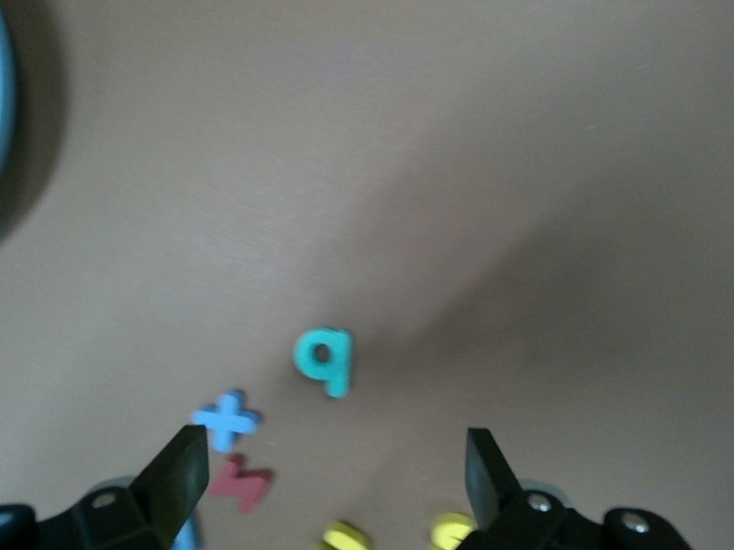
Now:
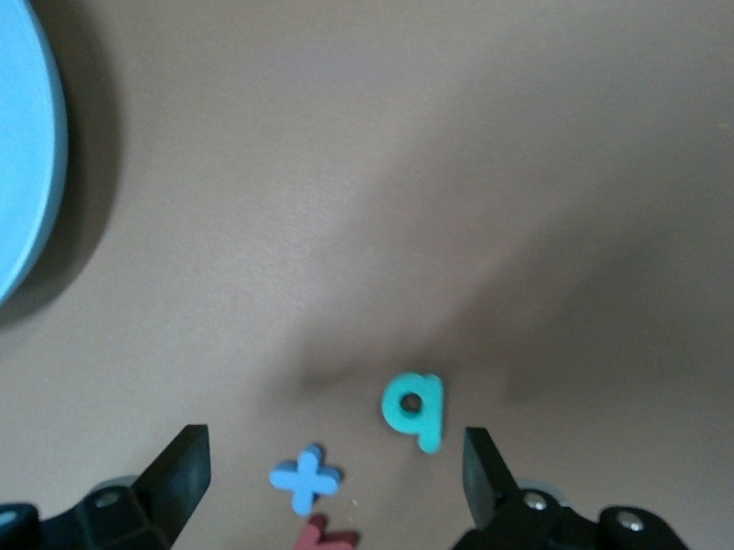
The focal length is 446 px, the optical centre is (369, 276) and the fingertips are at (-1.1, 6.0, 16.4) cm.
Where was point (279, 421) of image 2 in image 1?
[203, 367]
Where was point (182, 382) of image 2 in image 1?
[115, 328]
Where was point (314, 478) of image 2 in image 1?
[234, 419]
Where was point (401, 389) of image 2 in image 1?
[314, 340]
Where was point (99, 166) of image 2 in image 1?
[43, 127]
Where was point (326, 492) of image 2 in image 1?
[245, 431]
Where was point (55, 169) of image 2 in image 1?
[2, 140]
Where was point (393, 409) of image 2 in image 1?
[305, 358]
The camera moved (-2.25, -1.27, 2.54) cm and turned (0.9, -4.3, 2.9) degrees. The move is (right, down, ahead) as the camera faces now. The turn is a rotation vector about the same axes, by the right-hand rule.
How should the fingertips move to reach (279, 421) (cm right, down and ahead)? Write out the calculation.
Match in image 1: (203, 367)
Lens distortion: small
Without the rotation = (203, 367) rotated by (-0.9, 4.3, -2.9) degrees = (244, 379)
Disparity in y = 379 - 421 = -42 px
Pixels from centre = 379 - 276 = 103 px
Depth = (focal length * move down - pixels from centre * move ahead) / disparity = (446 * (-1.27) - 103 * 2.54) / (-42) = (-566.42 - 261.62) / (-42) = -828.04 / (-42) = 19.7 cm
Right of the camera = (x - centre x) * depth / focal length = (279 - 369) * 19.7 / 446 = -4.0 cm
Down from the camera = (y - centre y) * depth / focal length = (421 - 276) * 19.7 / 446 = 6.4 cm
From the fingertips = (right, down, depth) - fingertips = (-4.0, 6.4, 19.7) - (-1.1, 6.0, 16.4) = (-2.9, 0.4, 3.3) cm
Would the fingertips close on that exact spot? no
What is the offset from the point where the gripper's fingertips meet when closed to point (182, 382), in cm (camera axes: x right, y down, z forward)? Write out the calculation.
Match in image 1: (115, 328)
Lens distortion: small
Without the rotation = (115, 328) rotated by (-0.9, 4.3, -2.9) degrees = (160, 344)
Disparity in y = 344 - 382 = -38 px
Pixels from centre = 344 - 276 = 68 px
Depth = (focal length * move down - pixels from centre * move ahead) / disparity = (446 * (-1.27) - 68 * 2.54) / (-38) = (-566.42 - 172.72) / (-38) = -739.14 / (-38) = 19.5 cm
Right of the camera = (x - centre x) * depth / focal length = (182 - 369) * 19.5 / 446 = -8.2 cm
Down from the camera = (y - centre y) * depth / focal length = (382 - 276) * 19.5 / 446 = 4.6 cm
From the fingertips = (right, down, depth) - fingertips = (-8.2, 4.6, 19.5) - (-1.1, 6.0, 16.4) = (-7.1, -1.4, 3.1) cm
Would the fingertips close on that exact spot? no
